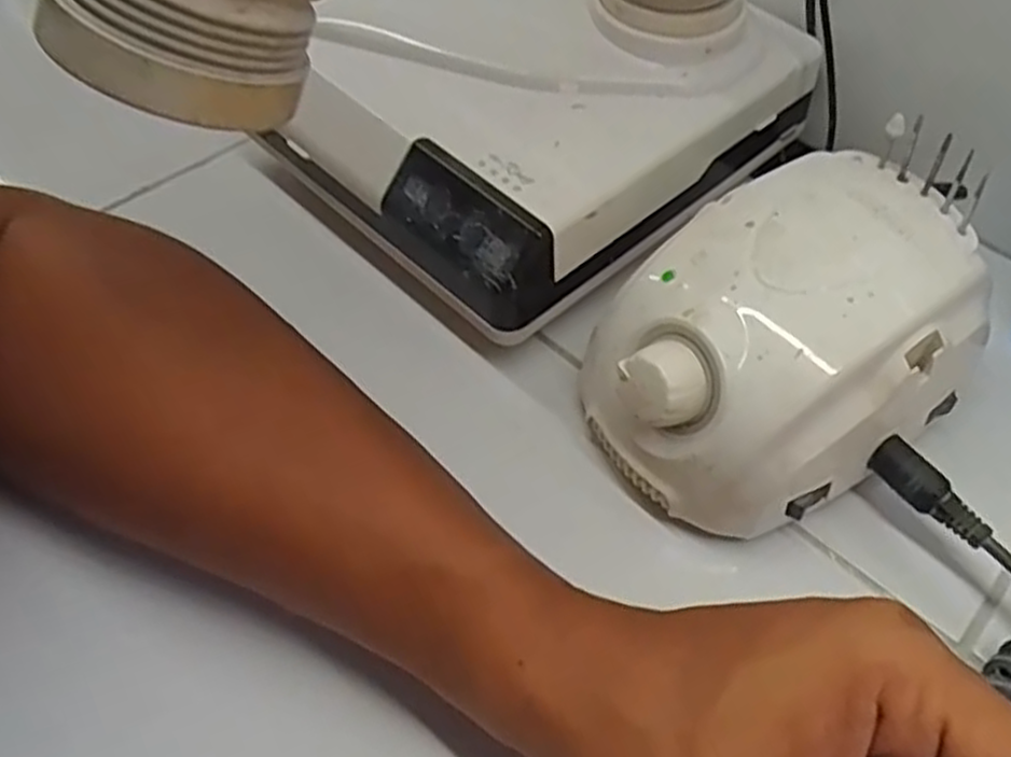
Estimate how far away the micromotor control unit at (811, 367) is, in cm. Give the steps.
Endpoints: (621, 476), (978, 195)
True size ~ 17.0 cm
Apparent size = sqrt((978 - 621)**2 + (476 - 195)**2) = 454 px
Focal length ~ 820 px
Distance = focal length * true size / apparent size = 820 * 17.0 / 454 = 30.7 cm
